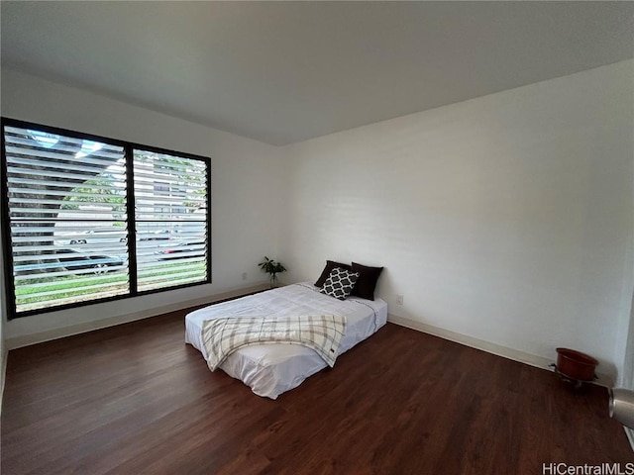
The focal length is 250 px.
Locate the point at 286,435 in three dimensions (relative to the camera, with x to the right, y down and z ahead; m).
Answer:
(-0.19, 1.24, 1.57)

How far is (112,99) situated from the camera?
2.90 metres

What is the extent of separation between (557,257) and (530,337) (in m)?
0.81

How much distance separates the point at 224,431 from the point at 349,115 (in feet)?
11.0

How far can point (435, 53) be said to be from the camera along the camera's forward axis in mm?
1953

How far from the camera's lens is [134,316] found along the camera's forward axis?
10.5ft

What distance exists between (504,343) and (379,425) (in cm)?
175

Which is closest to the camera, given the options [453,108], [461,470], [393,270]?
[461,470]

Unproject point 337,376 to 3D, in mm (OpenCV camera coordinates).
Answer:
(177, 1210, 2195)

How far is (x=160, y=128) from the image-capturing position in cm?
332

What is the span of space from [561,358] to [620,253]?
982mm

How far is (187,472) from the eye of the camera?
133 cm

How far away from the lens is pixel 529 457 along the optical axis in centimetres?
146

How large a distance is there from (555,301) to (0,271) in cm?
490

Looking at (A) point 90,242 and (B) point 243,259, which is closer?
(A) point 90,242

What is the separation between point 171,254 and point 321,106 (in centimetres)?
283

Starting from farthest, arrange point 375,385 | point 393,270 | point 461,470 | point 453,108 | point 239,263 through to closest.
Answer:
point 239,263 → point 393,270 → point 453,108 → point 375,385 → point 461,470

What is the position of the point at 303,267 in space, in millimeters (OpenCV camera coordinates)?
(-239, 539, 4504)

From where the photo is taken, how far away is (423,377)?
2217 mm

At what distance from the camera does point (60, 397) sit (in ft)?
6.09

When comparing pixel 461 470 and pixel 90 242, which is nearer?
pixel 461 470

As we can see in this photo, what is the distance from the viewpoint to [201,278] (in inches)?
154

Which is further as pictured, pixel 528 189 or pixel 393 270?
pixel 393 270
